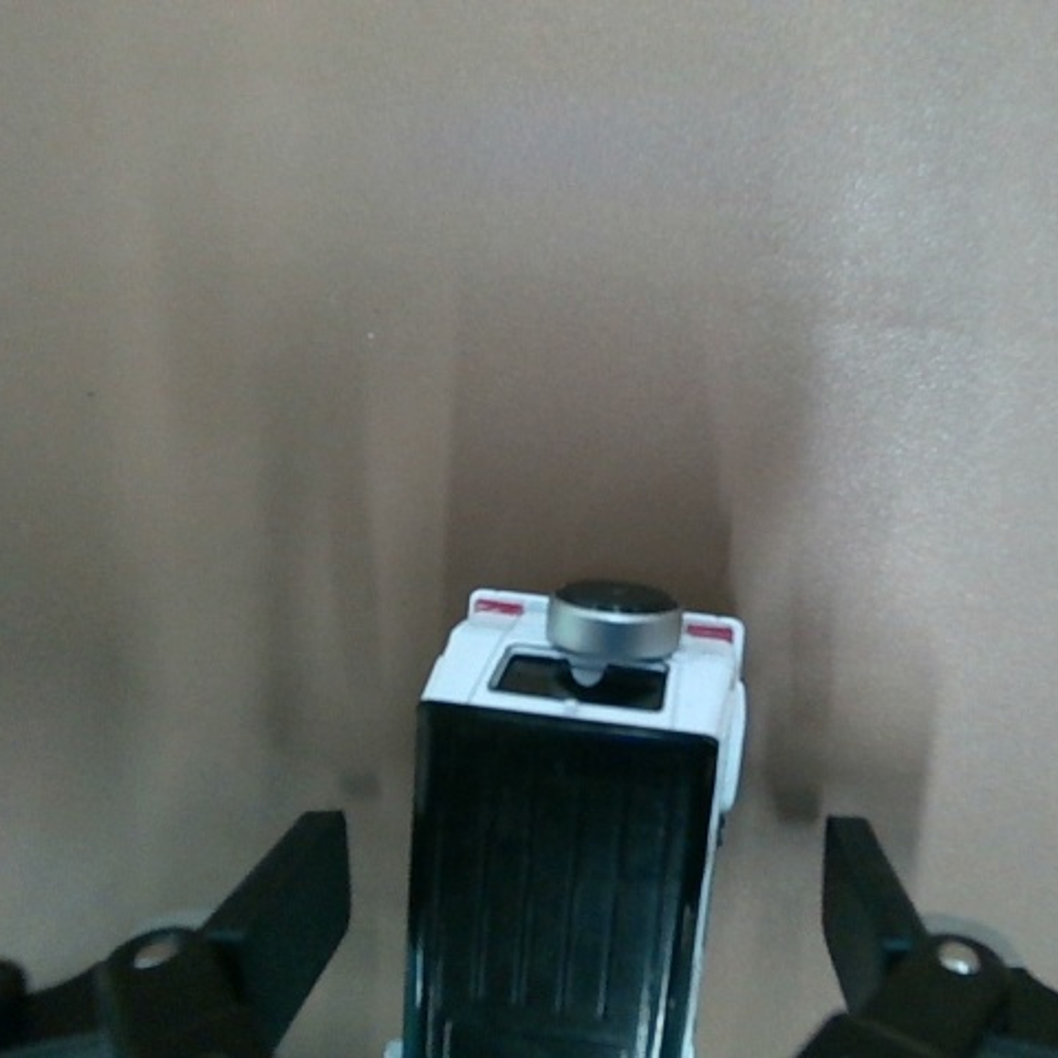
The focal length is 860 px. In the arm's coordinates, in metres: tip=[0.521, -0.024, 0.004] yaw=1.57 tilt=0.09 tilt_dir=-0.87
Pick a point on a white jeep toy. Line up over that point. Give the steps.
White jeep toy: at (571, 829)
Spot straight below the gripper: (595, 842)
Gap right in the image ≈ 0.002 m
Gap up in the image ≈ 0.025 m
Image right, in the arm's axes = (cos(yaw), sin(yaw)) = (cos(1.57), sin(1.57)) = (0.001, 1.000)
Image up, in the arm's axes = (-sin(yaw), cos(yaw)) = (-1.000, 0.001)
Move = gap right · image right + gap up · image up = 0.002 · (0.001, 1.000) + 0.025 · (-1.000, 0.001) = (-0.025, 0.002) m
Target = tip + move = (0.521, -0.024) + (-0.025, 0.002) = (0.496, -0.022) m
Length of the move = √((-0.025)² + 0.002²) = 0.025 m
Already lined up (within 0.02 m)? 0.025 ≥ 0.02, so no
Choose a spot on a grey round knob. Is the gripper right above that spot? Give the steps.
Grey round knob: at (613, 620)
Spot straight below the gripper: (595, 842)
Gap right in the image ≈ 0.008 m
Gap up in the image ≈ 0.052 m
Image right, in the arm's axes = (cos(yaw), sin(yaw)) = (cos(1.57), sin(1.57)) = (0.001, 1.000)
Image up, in the arm's axes = (-sin(yaw), cos(yaw)) = (-1.000, 0.001)
Move = gap right · image right + gap up · image up = 0.008 · (0.001, 1.000) + 0.052 · (-1.000, 0.001) = (-0.052, 0.008) m
Target = tip + move = (0.521, -0.024) + (-0.052, 0.008) = (0.469, -0.016) m
Length of the move = √((-0.052)² + 0.008²) = 0.053 m
Lined up (within 0.02 m)? 0.053 ≥ 0.02, so no
